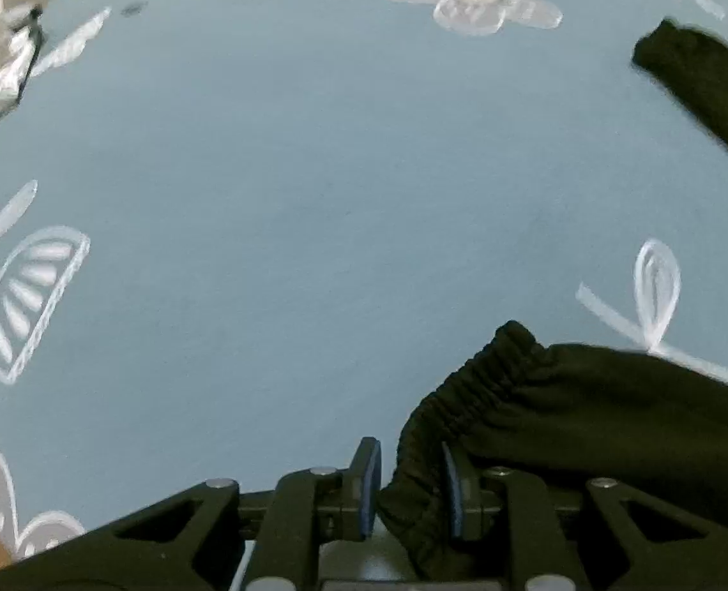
> Tell me the distance from the viewpoint to the spot at pixel <675, 254>.
1. 31.7 centimeters 2. 22.7 centimeters 3. 16.2 centimeters
2
> What depth would a depth sensor at the camera report for the spot at pixel <137, 454>?
1. 19.5 centimeters 2. 32.9 centimeters
1
> i need the depth for the spot at pixel <502, 92>
1. 57.2 centimeters 2. 30.3 centimeters
2
> depth from camera for the spot at pixel <643, 117>
1. 19.9 centimeters 2. 61.3 centimeters 3. 28.9 centimeters 4. 42.1 centimeters
3
> Now find how far the spot at pixel <11, 251> is from the spot at pixel <59, 494>.
1. 18.7 centimeters 2. 32.7 centimeters
1
> Distance from camera to the spot at pixel <11, 251>: does it exceed 10 centimeters?
1. No 2. Yes
2
> Checking: how far is the spot at pixel <59, 494> from my camera right now?
1. 30.9 centimeters 2. 18.7 centimeters 3. 6.9 centimeters 4. 11.3 centimeters
2
> Where along the depth axis is the spot at pixel <467, 216>, counting from the camera?
1. 14.6 centimeters 2. 24.6 centimeters
2
